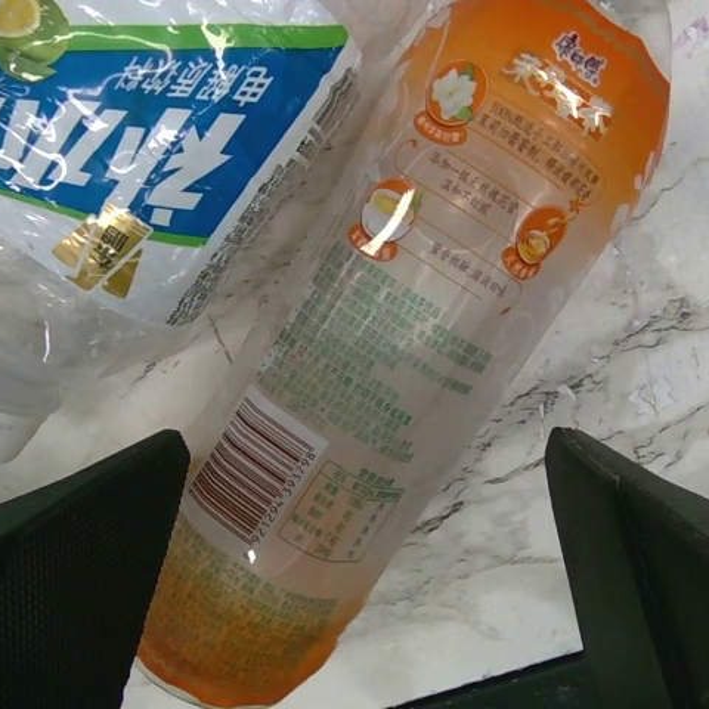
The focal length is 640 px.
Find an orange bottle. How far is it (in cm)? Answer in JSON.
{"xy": [414, 296], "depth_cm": 13.2}
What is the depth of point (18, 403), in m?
0.147
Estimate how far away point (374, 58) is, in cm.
17.6
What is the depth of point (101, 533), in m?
0.106
